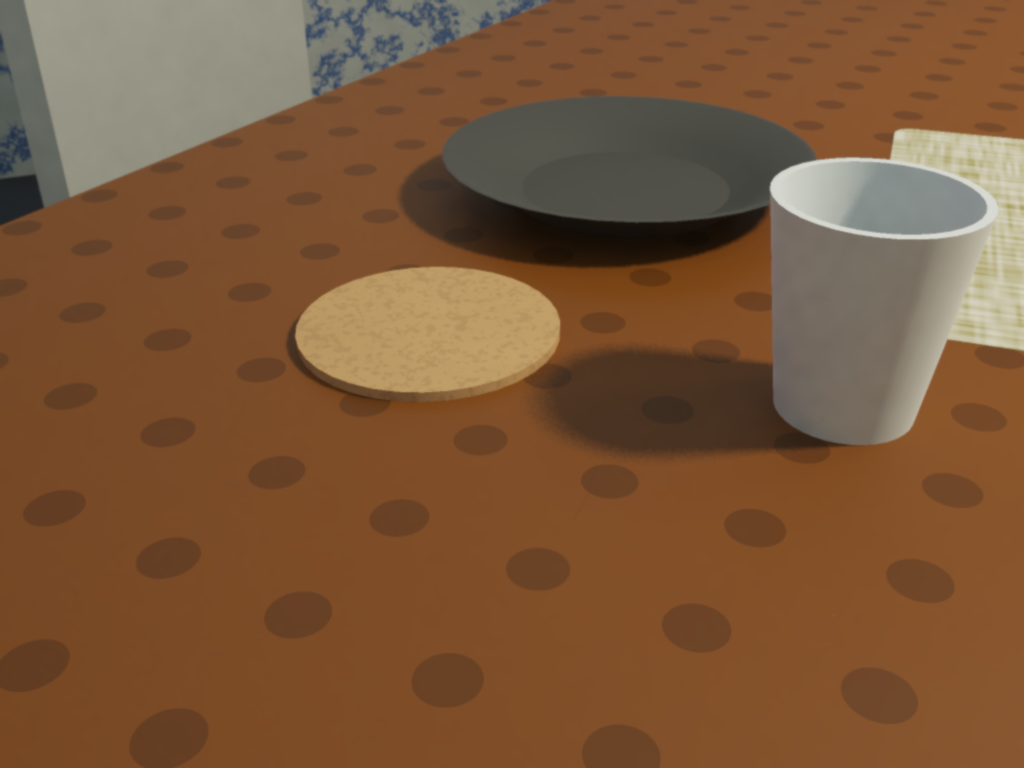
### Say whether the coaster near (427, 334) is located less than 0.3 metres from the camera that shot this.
No.

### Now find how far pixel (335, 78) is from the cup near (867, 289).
About 2.501 metres.

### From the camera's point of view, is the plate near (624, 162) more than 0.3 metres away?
Yes.

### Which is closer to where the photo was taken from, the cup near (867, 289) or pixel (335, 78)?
The cup near (867, 289).

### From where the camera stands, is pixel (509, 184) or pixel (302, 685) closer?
Pixel (302, 685).

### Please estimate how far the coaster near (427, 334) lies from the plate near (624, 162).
About 0.212 metres.

